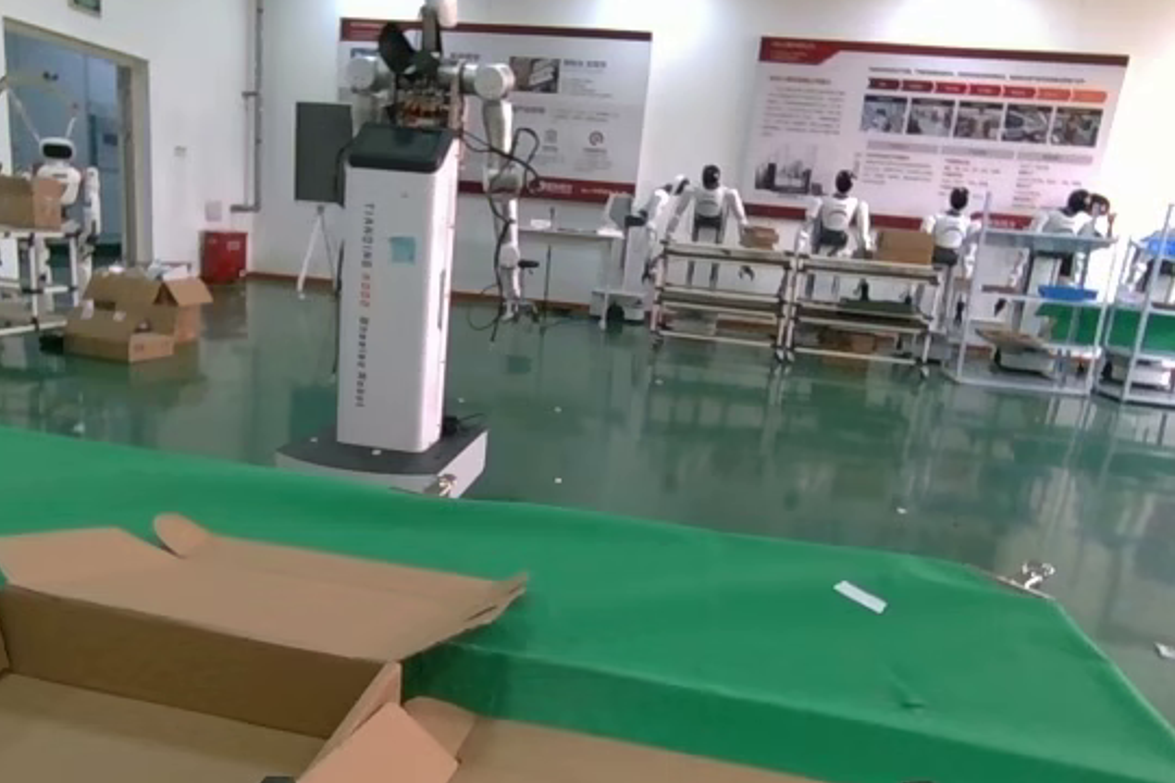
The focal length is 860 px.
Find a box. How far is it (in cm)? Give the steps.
Pixel: (897, 246)
Edges: (878, 244), (932, 249)
Size in pixels = √((932 - 878)² + (249 - 244)²) = 54 px
Actual size ≈ 35.1 cm
Depth = focal length · actual size / size in pixels = 860 · 35.1 / 54 = 559.0 cm
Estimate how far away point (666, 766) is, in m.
0.459
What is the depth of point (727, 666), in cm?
54.8
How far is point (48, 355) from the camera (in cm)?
459.0
